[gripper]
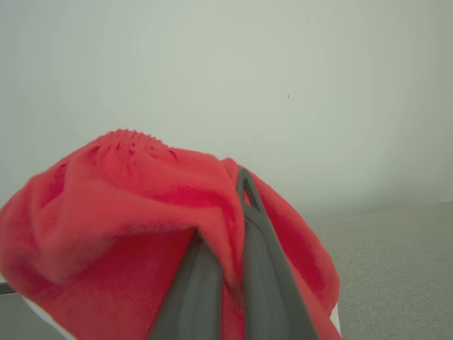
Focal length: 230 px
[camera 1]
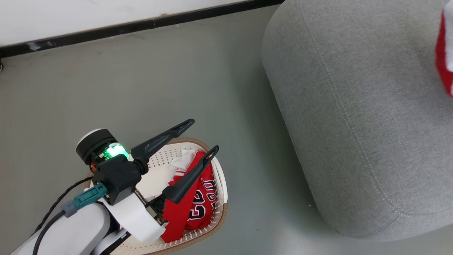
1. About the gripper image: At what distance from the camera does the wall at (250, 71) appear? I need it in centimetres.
57.3 centimeters
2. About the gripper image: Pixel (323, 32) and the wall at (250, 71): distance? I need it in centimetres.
20.6 centimeters
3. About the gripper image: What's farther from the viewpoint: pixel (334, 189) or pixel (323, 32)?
pixel (334, 189)
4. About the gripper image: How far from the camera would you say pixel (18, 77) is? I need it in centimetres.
46.0 centimeters
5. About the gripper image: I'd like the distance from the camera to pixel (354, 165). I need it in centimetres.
82.0 centimeters
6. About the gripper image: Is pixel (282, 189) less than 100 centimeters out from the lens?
yes
